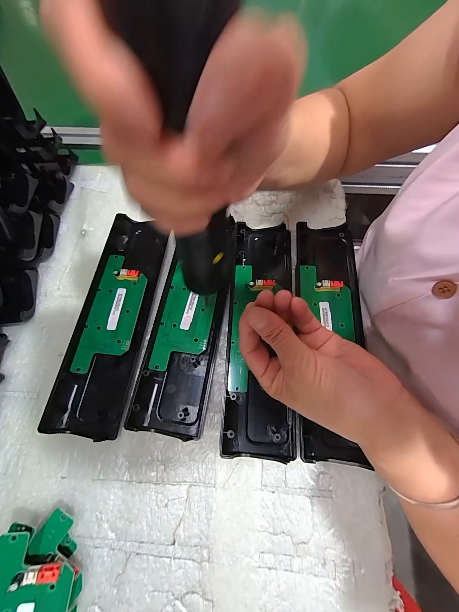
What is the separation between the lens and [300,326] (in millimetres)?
190

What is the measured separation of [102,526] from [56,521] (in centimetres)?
3.6

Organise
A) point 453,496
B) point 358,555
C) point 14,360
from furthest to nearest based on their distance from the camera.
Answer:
point 14,360, point 358,555, point 453,496

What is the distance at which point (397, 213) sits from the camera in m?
0.18

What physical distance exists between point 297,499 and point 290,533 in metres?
0.02

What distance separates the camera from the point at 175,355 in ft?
0.82

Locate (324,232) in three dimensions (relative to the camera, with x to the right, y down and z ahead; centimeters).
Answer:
(11.7, -9.0, 29.6)

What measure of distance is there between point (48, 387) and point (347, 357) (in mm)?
288

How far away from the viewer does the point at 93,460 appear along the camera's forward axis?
0.23 meters

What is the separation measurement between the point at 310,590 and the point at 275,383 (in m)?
0.16

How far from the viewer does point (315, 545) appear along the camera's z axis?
0.646 ft

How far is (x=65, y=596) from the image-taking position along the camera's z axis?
18.1cm

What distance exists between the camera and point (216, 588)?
0.623ft

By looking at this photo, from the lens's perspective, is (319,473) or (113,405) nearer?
(319,473)

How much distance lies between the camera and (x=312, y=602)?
18.5 centimetres

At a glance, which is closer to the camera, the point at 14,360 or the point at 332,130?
the point at 332,130

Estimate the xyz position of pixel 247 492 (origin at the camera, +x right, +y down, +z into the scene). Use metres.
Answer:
(0.016, 0.164, 0.211)

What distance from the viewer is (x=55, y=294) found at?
0.29 metres

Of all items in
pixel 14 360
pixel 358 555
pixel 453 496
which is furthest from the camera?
pixel 14 360

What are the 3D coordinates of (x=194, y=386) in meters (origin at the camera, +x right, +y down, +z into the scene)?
(-0.035, 0.082, 0.243)

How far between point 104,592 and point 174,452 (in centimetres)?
11.0

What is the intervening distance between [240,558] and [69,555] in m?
0.14
